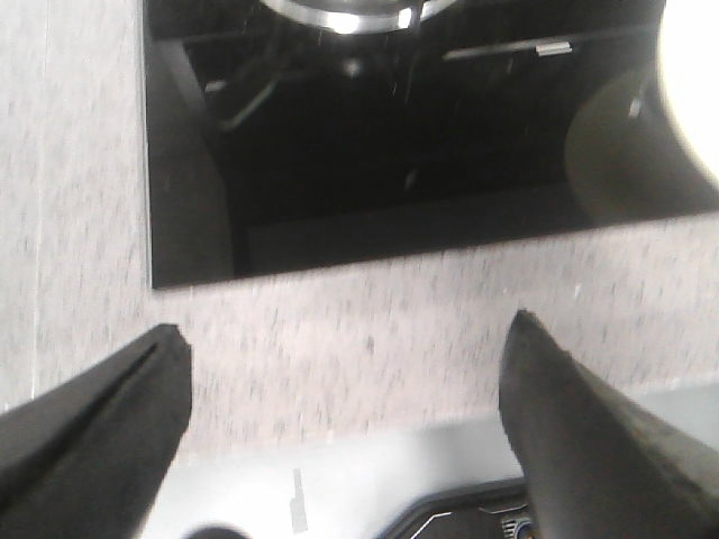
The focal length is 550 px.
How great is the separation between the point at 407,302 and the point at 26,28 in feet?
0.965

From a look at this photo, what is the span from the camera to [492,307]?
28.8cm

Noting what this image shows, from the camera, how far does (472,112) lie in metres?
0.324

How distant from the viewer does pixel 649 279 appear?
293 mm

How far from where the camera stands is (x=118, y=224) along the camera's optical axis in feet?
0.999

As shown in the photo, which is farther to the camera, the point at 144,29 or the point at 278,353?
the point at 144,29

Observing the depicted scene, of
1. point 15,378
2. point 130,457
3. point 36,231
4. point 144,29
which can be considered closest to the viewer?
point 130,457

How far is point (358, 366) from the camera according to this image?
0.278 meters

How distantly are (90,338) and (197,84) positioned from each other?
0.157 meters

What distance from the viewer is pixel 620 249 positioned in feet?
0.978

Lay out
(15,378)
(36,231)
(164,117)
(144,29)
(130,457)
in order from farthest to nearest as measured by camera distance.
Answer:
(144,29), (164,117), (36,231), (15,378), (130,457)

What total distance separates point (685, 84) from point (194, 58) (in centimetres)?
28.3

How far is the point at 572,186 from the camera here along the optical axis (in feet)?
1.009

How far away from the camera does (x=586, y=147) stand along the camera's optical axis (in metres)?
0.316

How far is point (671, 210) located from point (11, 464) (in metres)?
0.321

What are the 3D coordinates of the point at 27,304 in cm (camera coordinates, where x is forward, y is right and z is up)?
(28.9, -17.3, -3.1)

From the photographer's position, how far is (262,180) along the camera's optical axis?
1.019ft

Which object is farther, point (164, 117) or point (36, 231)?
point (164, 117)

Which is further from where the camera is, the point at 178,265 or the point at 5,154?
the point at 5,154

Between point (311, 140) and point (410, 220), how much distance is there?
2.94 inches

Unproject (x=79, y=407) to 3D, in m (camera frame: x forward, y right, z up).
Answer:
(0.076, -0.038, -0.022)

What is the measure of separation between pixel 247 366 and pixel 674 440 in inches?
9.05

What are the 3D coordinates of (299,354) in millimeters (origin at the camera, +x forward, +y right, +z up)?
(281, -31, -56)
